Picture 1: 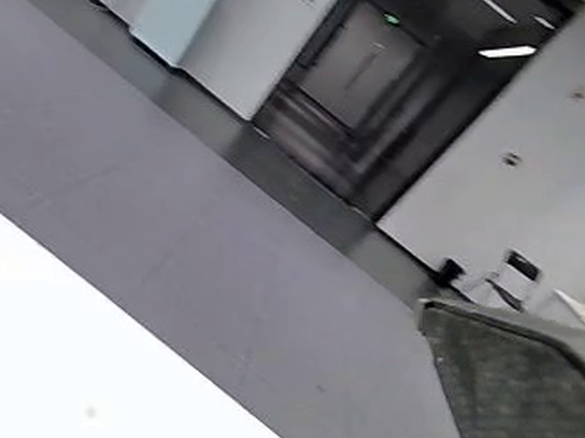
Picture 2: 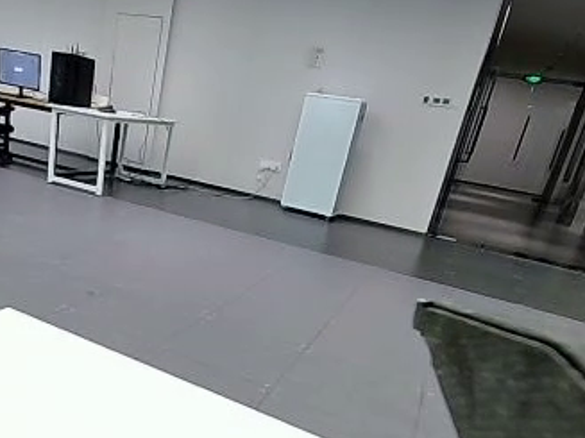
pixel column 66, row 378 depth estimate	417 millimeters.
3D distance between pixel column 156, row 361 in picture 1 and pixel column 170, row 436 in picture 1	71 millimeters.
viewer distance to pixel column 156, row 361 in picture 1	402 millimeters.
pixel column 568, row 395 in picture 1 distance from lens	67 millimeters.
